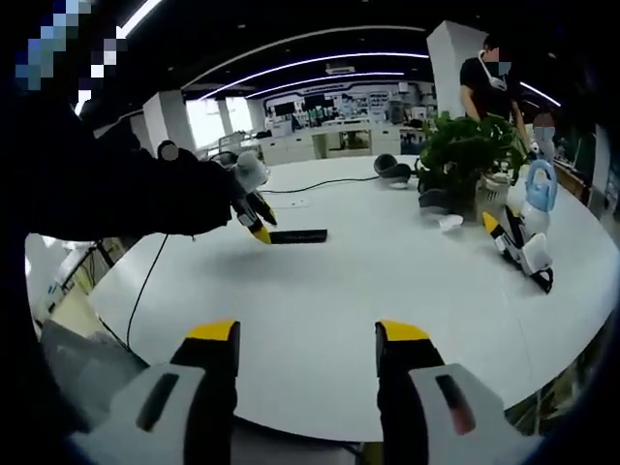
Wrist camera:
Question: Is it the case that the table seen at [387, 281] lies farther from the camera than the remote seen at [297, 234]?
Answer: no

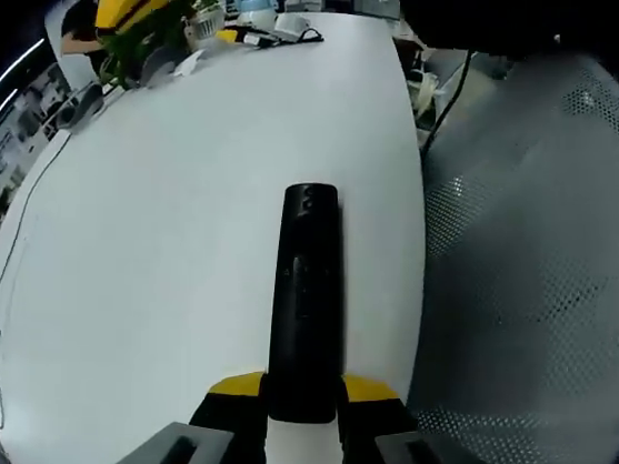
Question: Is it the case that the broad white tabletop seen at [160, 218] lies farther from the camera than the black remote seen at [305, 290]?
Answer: yes

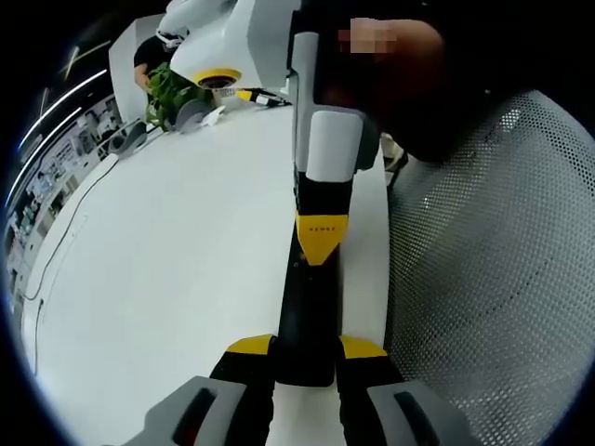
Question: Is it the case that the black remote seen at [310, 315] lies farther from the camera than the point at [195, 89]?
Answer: no

